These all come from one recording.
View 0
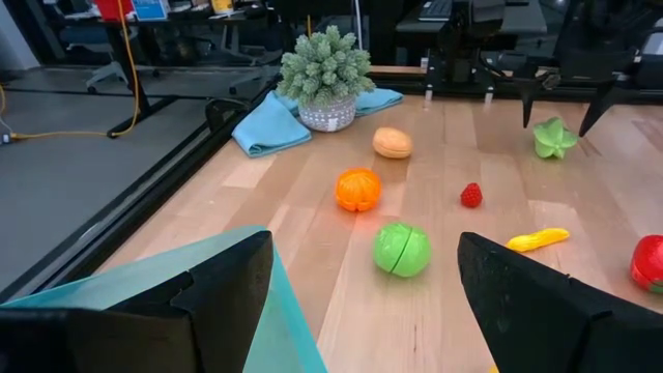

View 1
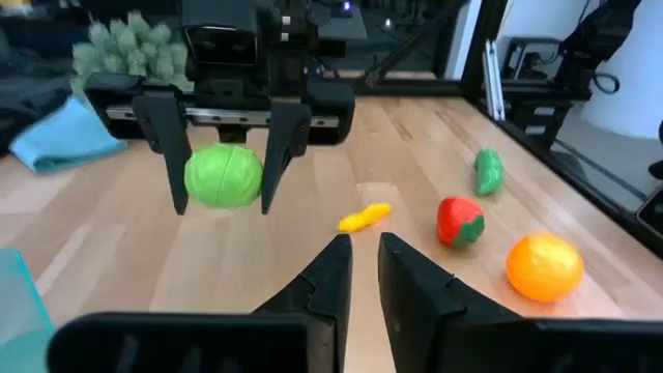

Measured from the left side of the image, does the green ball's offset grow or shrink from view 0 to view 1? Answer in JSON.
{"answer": "shrink"}

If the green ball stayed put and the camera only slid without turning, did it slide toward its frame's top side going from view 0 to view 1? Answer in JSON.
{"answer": "no"}

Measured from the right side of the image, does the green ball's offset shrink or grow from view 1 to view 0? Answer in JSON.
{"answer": "shrink"}

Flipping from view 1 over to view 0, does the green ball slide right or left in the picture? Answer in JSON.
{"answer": "right"}

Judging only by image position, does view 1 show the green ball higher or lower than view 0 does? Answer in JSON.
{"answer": "higher"}

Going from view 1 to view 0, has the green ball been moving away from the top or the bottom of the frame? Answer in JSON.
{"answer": "the top"}

